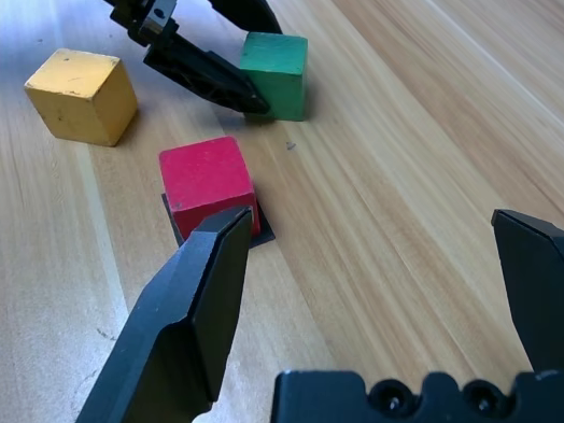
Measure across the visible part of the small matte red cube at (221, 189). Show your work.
Real size ≈ 3.9 cm
Endpoints: (168, 202), (251, 183)
Size in pixels = √((251 − 168)² + (202 − 183)²) = 85 px
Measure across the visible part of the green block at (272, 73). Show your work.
Real size ≈ 5.3 cm
Endpoints: (270, 118), (275, 35)
Size in pixels = √((275 − 270)² + (118 − 35)²) = 83 px
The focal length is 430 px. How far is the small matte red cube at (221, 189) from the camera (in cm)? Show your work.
Distance from the camera = focal length × real size / size in pixels = 430 × 3.9 / 85 = 19.7 cm
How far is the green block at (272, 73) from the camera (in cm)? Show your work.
Distance from the camera = focal length × real size / size in pixels = 430 × 5.3 / 83 = 27.5 cm
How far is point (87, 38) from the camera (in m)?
0.320
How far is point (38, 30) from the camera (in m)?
0.320
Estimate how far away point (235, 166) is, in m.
0.210
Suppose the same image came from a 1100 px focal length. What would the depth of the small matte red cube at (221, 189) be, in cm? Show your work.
Distance from the camera = focal length × real size / size in pixels = 1100 × 3.9 / 85 = 50.5 cm
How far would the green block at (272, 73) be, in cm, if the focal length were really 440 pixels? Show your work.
Distance from the camera = focal length × real size / size in pixels = 440 × 5.3 / 83 = 28.1 cm
